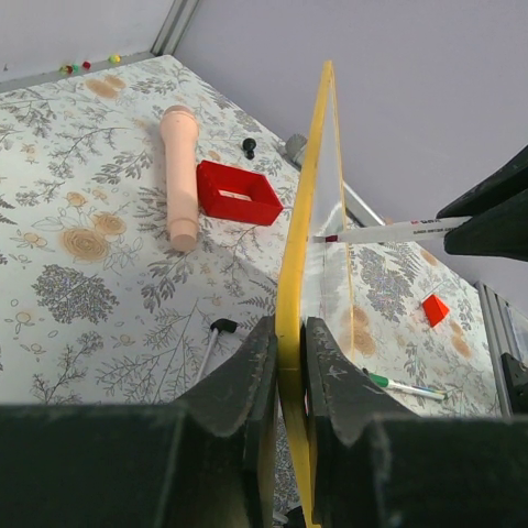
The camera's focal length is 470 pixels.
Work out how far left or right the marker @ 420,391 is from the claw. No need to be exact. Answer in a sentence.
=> The TCP must translate sideways to align with the marker @ 420,391, by 14 cm right.
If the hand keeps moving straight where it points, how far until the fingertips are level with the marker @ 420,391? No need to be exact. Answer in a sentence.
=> Looking down the gripper's axis, the fingertips are behind the marker @ 420,391 by 16 cm.
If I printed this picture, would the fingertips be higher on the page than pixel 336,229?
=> No.
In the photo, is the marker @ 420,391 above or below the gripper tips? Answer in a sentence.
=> The marker @ 420,391 appears below the gripper tips in the photo.
